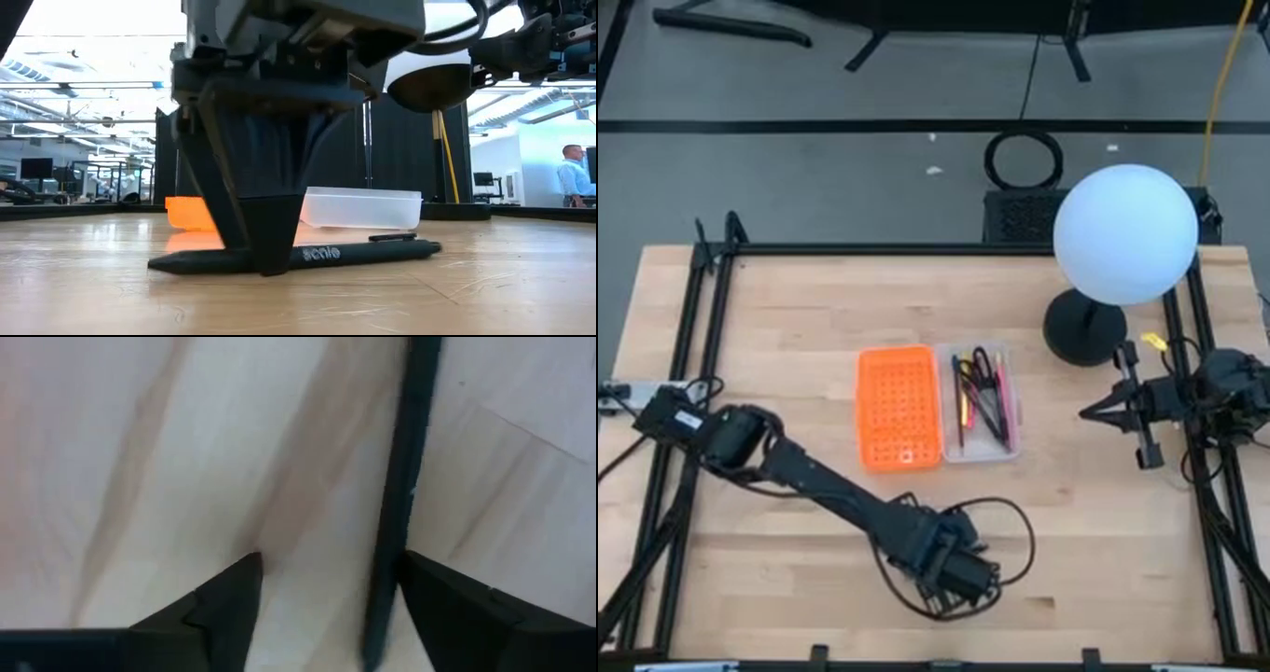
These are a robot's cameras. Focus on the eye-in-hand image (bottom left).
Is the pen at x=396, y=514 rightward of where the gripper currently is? yes
